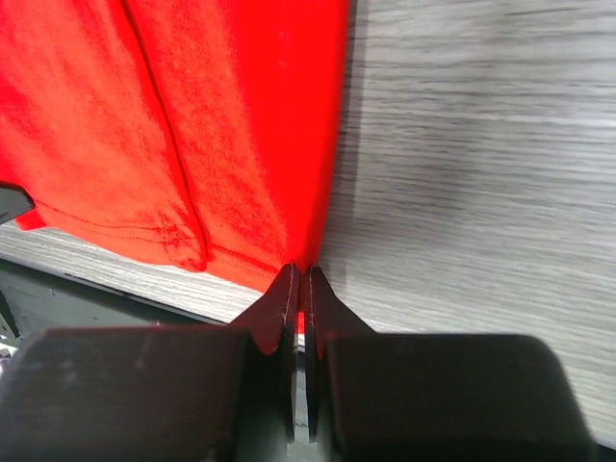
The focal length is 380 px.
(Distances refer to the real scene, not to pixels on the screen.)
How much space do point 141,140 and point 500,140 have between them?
0.443 ft

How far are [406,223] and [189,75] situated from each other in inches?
3.70

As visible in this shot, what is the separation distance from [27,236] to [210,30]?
229 millimetres

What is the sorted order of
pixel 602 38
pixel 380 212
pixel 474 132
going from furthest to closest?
pixel 380 212 → pixel 474 132 → pixel 602 38

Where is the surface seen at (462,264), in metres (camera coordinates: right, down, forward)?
(0.053, 0.012, 0.130)

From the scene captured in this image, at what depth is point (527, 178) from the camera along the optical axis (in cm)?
10.8

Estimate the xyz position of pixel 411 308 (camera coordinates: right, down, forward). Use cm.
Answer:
(4.0, 3.1, 14.9)

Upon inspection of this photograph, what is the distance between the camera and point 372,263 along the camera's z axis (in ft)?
0.480

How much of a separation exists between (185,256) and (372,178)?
0.344ft

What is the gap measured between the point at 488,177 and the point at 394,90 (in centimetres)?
3.8

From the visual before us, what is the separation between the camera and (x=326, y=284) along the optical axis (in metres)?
0.120

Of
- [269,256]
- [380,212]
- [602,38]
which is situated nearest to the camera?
[602,38]

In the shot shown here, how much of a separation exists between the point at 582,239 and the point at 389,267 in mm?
62

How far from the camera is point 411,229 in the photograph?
13.2 centimetres

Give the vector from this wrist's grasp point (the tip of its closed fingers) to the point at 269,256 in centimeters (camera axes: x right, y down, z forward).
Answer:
(-1.4, -0.7, 1.0)

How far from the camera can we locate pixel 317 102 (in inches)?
4.64

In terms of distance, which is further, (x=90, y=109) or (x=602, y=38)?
(x=90, y=109)

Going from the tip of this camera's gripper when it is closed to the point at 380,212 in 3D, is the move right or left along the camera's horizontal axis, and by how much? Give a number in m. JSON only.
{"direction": "right", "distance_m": 0.028}

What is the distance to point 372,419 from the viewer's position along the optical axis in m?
0.035

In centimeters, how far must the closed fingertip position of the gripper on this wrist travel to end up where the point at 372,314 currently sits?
3.5

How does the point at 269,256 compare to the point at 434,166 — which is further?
the point at 269,256

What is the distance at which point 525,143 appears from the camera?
104mm

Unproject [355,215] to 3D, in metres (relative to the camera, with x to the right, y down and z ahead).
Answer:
(0.017, -0.006, 0.139)

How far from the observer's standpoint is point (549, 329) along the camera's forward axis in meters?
0.128

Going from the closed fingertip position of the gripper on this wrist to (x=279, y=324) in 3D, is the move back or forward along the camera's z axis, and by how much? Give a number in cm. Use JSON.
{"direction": "back", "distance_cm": 6.1}

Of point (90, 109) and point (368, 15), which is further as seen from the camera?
point (90, 109)

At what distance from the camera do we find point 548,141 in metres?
0.102
